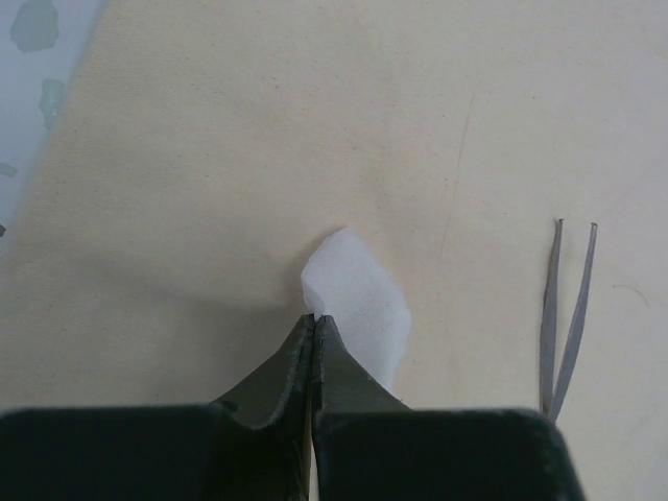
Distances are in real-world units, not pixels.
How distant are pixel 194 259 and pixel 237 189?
0.029m

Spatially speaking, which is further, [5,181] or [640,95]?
[640,95]

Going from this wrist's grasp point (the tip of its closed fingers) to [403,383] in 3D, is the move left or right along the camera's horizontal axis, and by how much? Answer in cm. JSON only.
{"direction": "right", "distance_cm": 3.5}

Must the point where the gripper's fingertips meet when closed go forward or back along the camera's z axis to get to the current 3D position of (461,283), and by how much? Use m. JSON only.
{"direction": "forward", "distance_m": 0.035}

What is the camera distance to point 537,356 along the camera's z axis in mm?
204

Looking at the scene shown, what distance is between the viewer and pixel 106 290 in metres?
0.134

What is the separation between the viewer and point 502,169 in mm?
185

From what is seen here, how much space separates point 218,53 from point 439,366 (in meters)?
0.154

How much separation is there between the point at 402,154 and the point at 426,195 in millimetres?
20

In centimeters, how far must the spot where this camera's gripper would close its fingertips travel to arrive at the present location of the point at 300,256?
2.6

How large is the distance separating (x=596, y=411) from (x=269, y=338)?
7.53 inches

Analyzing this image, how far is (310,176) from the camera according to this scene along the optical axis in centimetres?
15.4

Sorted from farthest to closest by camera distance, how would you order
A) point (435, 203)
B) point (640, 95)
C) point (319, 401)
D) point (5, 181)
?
1. point (640, 95)
2. point (435, 203)
3. point (5, 181)
4. point (319, 401)

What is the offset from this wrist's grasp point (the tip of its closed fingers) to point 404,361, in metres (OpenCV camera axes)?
(0.036, 0.022, 0.028)

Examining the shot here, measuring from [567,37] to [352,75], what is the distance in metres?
0.114

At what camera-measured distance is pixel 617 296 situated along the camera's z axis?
221 millimetres

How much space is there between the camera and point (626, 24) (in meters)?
0.203

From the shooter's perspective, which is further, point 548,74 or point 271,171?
point 548,74

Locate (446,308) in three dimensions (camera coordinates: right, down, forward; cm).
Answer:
(4.7, 2.4, 18.1)

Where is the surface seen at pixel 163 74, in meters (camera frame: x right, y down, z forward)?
(-0.059, -0.059, 0.134)

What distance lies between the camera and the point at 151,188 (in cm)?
13.6

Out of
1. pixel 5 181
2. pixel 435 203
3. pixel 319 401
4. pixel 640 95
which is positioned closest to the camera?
pixel 319 401

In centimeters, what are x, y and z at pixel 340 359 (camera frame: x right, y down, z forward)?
(0.0, 2.6, 10.0)

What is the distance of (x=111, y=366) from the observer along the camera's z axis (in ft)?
0.447

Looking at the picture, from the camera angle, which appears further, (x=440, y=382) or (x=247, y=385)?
(x=440, y=382)

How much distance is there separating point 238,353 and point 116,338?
41 millimetres

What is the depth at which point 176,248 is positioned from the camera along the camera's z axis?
0.459ft
